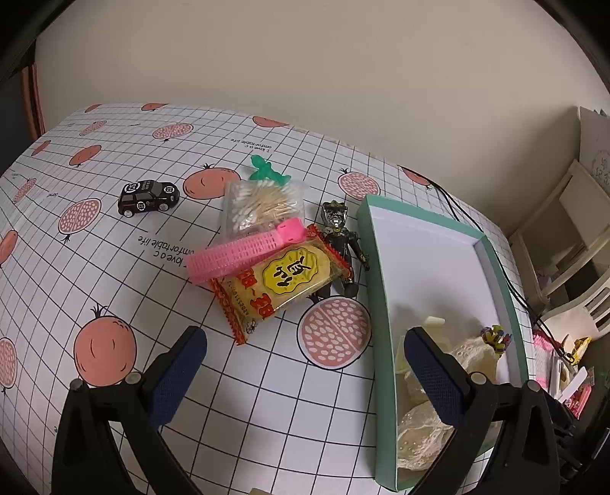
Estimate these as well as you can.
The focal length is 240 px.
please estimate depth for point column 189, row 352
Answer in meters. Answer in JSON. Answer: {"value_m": 0.09}
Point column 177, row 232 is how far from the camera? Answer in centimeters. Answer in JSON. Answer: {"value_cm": 21}
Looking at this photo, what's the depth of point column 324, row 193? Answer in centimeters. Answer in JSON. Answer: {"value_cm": 29}
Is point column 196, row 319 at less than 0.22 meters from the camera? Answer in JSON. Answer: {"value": true}
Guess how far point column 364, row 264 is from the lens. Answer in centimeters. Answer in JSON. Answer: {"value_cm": 22}
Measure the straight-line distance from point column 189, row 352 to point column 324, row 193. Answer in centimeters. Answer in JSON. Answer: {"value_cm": 25}
